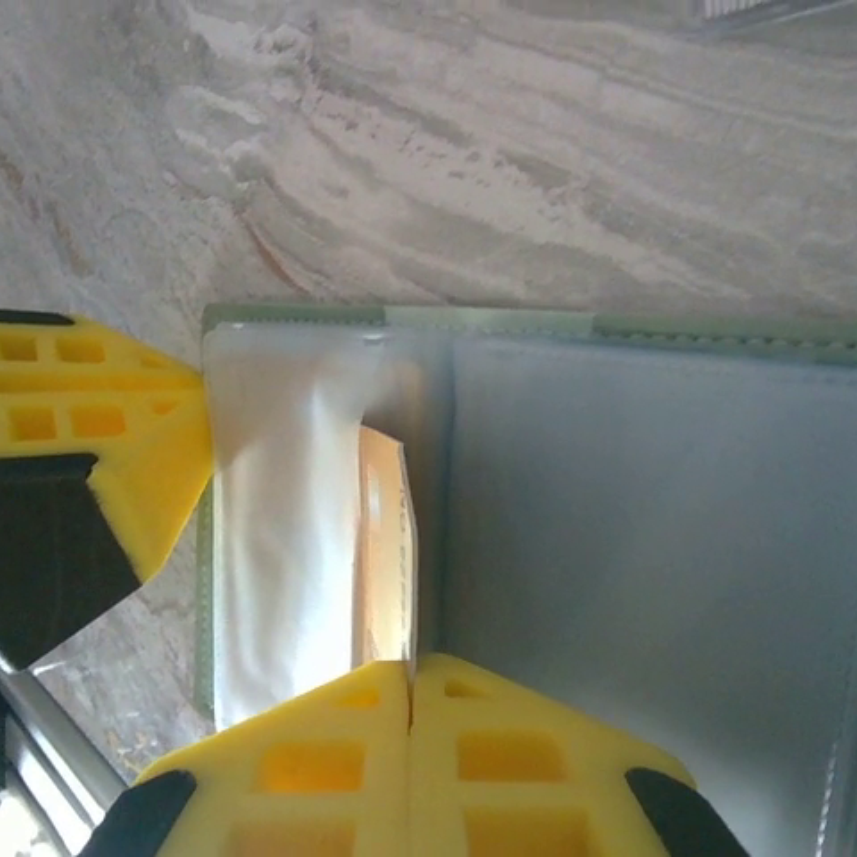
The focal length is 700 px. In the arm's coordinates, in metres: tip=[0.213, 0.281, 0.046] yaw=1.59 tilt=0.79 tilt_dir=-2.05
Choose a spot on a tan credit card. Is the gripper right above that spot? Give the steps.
Tan credit card: at (386, 540)
Where the gripper would land: (525, 629)
Gap right in the image ~ -0.025 m
Gap up in the image ~ 0.012 m
Image right, in the arm's axes = (cos(yaw), sin(yaw)) = (cos(1.59), sin(1.59)) = (-0.019, 1.000)
Image up, in the arm's axes = (-sin(yaw), cos(yaw)) = (-1.000, -0.019)
Move = gap right * image right + gap up * image up = -0.025 * (-0.019, 1.000) + 0.012 * (-1.000, -0.019) = (-0.012, -0.025) m
Goal = tip + move = (0.213, 0.281) + (-0.012, -0.025) = (0.201, 0.256) m
Distance to move = sqrt((-0.012)**2 + (-0.025)**2) = 0.028 m
Lined up (within 0.02 m)? 0.028 >= 0.02, so no
